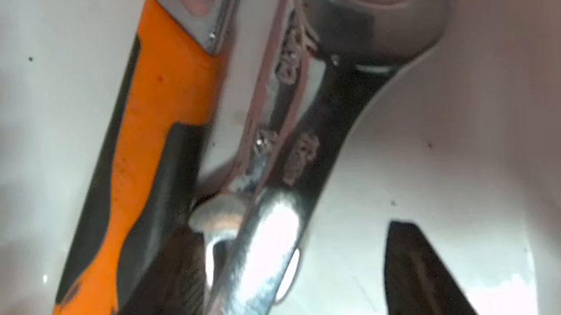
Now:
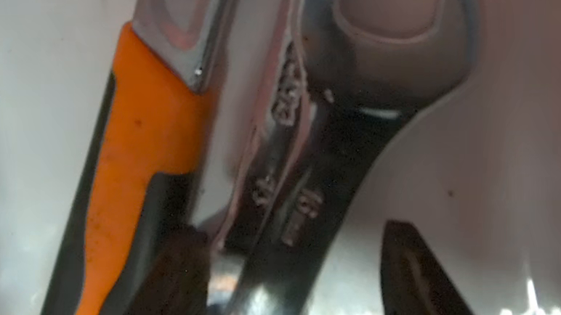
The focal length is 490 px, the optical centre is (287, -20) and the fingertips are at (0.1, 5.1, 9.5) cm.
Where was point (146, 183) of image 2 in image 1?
[166, 131]
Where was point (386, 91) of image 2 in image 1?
[375, 51]
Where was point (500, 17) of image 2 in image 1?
out of view
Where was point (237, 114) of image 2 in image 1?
[246, 72]
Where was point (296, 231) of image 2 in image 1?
[295, 171]
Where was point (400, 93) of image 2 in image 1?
[387, 52]
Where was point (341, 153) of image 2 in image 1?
[336, 104]
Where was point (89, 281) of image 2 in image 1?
[114, 218]
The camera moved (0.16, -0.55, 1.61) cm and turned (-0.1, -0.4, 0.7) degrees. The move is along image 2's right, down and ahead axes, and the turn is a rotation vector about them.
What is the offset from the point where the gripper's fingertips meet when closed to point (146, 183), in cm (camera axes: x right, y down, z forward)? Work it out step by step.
In image 1: (166, 131)
Lens distortion: small
Without the rotation = (166, 131) rotated by (0.1, 0.4, -0.7) degrees = (172, 131)
Shift in y = 131 - 183 = -52 px
Pixels from centre = 131 - (-20) = 151 px
Depth = (focal length * move down - pixels from centre * move ahead) / shift = (490 * (-0.55) - 151 * 1.61) / (-52) = (-269.5 - 243.11) / (-52) = -512.61 / (-52) = 9.9 cm
Right of the camera ~ -2.8 cm
Down from the camera ~ 3.8 cm
Offset = (right, down, depth) - fingertips = (-2.8, 3.8, 9.9) - (0.1, 5.1, 9.5) = (-2.9, -1.3, 0.4) cm
Between the fingers? maybe
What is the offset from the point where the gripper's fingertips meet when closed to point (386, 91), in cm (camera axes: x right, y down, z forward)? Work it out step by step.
In image 1: (375, 51)
Lens distortion: small
Without the rotation = (375, 51) rotated by (0.1, 0.4, -0.7) degrees = (379, 49)
Shift in y = 49 - 91 = -42 px
Pixels from centre = 49 - (-20) = 69 px
Depth = (focal length * move down - pixels from centre * move ahead) / shift = (490 * (-0.55) - 69 * 1.61) / (-42) = (-269.5 - 111.09) / (-42) = -380.59 / (-42) = 9.1 cm
Right of the camera ~ 1.8 cm
Down from the camera ~ 1.9 cm
Offset = (right, down, depth) - fingertips = (1.8, 1.9, 9.1) - (0.1, 5.1, 9.5) = (1.7, -3.2, -0.4) cm
Between the fingers? no
